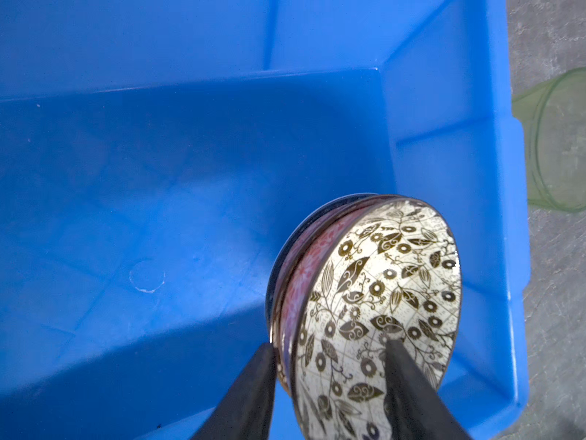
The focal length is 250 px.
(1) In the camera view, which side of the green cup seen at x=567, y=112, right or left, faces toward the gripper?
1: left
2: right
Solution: 1
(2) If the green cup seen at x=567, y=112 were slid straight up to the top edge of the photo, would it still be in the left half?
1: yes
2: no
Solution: 2
